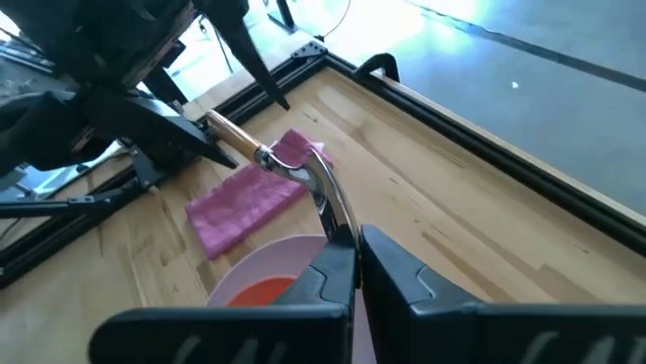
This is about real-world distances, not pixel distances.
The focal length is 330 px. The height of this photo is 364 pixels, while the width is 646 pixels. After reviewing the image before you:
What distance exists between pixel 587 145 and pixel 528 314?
170.5 centimetres

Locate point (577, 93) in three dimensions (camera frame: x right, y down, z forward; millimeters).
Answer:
(1179, -417, 1530)

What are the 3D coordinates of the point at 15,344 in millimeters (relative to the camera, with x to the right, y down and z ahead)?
(-469, 243, 488)

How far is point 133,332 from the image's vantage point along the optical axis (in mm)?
36

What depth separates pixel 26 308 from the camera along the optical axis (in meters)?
0.524

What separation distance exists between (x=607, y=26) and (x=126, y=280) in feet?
7.864

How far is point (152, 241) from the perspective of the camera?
53.5 centimetres

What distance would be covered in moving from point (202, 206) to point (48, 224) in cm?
32.7

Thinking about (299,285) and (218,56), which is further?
(218,56)

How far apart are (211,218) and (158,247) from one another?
10.0cm

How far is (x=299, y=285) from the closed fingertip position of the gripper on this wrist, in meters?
0.046

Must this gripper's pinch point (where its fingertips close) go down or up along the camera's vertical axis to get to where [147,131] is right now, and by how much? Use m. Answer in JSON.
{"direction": "up", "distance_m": 0.049}

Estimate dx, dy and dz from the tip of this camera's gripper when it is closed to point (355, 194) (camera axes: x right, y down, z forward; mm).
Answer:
(30, 0, 371)

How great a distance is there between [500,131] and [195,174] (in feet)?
4.612

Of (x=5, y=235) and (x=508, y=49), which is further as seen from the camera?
(x=508, y=49)

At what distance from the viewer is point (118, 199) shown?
0.598 meters

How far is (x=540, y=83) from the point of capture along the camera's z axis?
1.629 meters

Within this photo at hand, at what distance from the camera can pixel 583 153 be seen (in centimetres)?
133.9

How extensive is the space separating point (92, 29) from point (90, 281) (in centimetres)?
49.3

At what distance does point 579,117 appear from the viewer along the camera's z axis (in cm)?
144.7

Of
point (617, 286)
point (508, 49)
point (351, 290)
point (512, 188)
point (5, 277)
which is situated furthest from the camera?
point (508, 49)

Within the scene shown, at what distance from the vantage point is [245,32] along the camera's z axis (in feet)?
0.644

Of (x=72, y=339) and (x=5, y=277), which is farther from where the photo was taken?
(x=5, y=277)

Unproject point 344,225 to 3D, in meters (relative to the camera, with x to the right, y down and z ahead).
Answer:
(0.005, 0.014, 0.103)

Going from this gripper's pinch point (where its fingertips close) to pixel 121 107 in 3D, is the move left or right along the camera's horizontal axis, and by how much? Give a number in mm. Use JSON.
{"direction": "left", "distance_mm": 130}

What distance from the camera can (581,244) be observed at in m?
0.359

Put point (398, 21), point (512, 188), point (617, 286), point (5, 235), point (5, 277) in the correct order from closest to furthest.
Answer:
point (617, 286) < point (512, 188) < point (5, 277) < point (5, 235) < point (398, 21)
